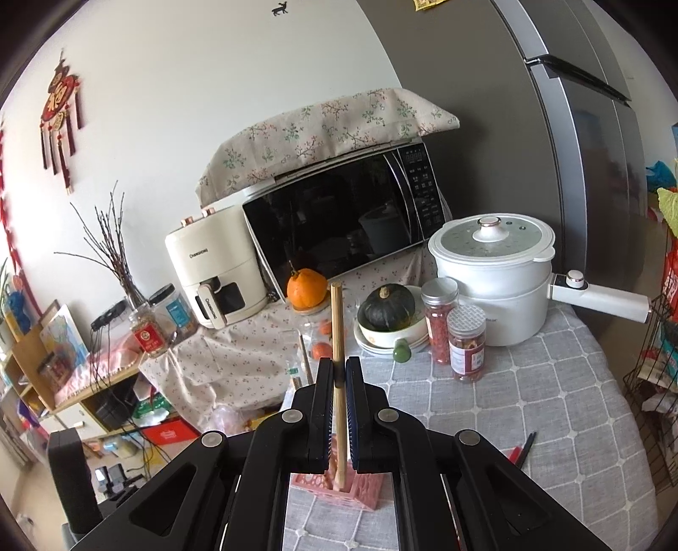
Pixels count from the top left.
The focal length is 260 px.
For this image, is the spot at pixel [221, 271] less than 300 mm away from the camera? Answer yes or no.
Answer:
no
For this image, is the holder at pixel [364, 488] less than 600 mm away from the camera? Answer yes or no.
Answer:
yes
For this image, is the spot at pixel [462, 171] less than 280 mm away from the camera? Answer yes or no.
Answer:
no
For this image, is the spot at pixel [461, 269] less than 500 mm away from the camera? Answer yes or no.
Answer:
yes
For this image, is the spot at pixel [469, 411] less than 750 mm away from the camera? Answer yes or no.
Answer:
yes
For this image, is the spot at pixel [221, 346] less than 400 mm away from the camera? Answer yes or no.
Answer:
no
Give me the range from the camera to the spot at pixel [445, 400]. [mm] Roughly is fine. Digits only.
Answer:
361
